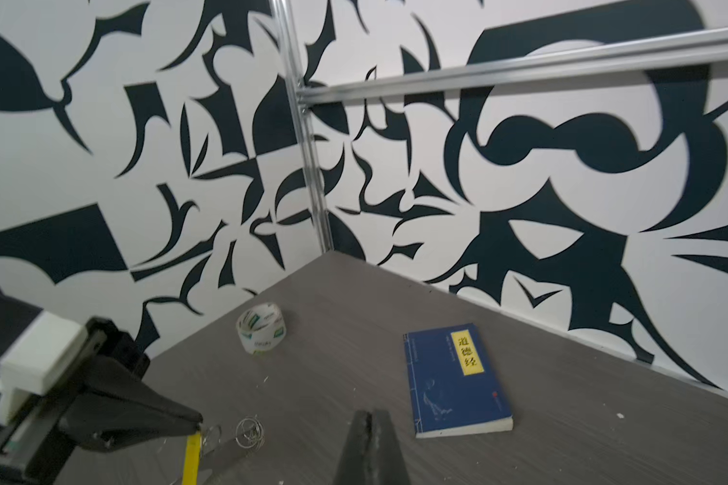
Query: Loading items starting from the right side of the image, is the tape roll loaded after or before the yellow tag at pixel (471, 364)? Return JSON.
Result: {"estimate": "after"}
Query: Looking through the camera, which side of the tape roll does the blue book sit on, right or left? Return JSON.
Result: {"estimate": "right"}
